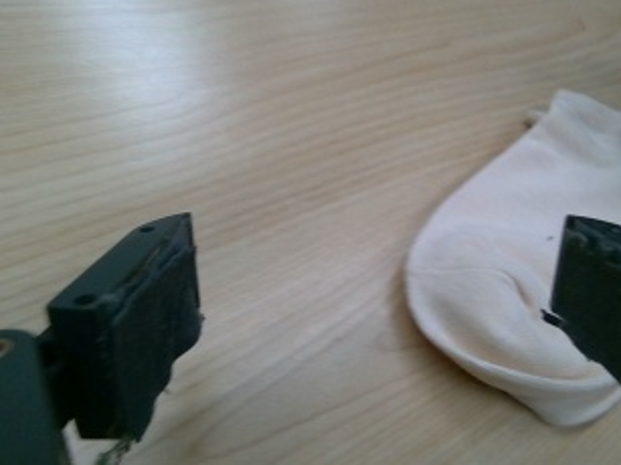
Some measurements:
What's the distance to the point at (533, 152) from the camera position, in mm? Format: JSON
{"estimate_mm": 187}

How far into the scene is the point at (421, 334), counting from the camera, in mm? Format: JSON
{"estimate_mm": 139}

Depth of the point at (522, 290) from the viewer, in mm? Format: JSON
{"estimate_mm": 135}

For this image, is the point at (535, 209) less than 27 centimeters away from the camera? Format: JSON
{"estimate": true}

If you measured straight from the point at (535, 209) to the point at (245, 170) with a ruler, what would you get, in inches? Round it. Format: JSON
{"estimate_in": 5}

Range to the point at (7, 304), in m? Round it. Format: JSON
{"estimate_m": 0.12}

